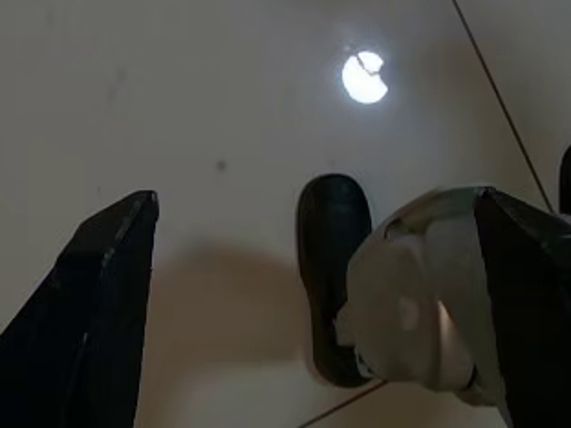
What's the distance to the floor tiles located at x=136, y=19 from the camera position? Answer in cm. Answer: 66.8 cm
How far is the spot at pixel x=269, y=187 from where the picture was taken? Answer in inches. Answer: 27.1 in
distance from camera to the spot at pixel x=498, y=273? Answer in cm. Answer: 10.9 cm
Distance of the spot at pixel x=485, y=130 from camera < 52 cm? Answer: No
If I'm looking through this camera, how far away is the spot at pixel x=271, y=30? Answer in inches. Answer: 27.0 in
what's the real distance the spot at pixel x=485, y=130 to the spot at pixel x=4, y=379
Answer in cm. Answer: 68.5 cm
